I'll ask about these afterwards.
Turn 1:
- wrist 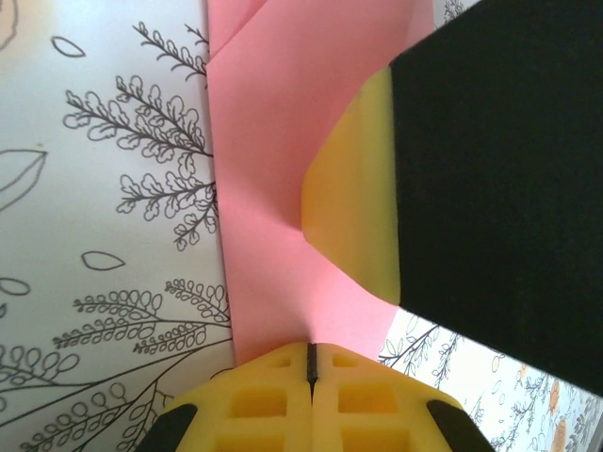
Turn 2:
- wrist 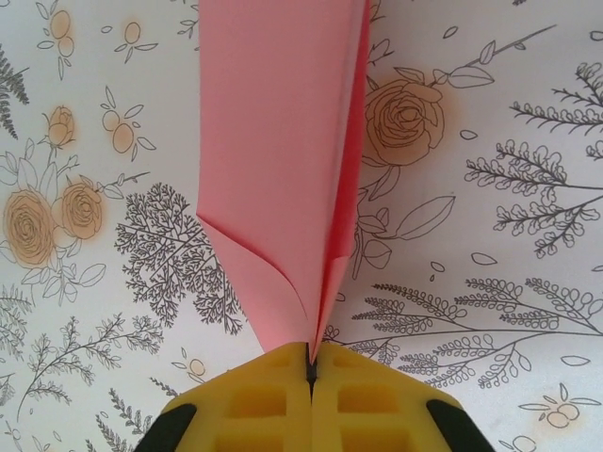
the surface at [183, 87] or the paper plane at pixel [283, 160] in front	the paper plane at pixel [283, 160]
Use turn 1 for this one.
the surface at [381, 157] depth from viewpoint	2 inches
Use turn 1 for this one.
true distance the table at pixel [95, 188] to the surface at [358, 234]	2 inches
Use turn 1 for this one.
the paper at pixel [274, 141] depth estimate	4 inches
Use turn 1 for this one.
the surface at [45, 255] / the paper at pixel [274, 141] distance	2 inches
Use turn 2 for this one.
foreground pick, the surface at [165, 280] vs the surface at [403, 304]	the surface at [403, 304]
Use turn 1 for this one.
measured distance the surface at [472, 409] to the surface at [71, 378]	6 inches
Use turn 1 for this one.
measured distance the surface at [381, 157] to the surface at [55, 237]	2 inches
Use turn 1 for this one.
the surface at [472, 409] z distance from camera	6 inches
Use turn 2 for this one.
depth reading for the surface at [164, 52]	6 inches
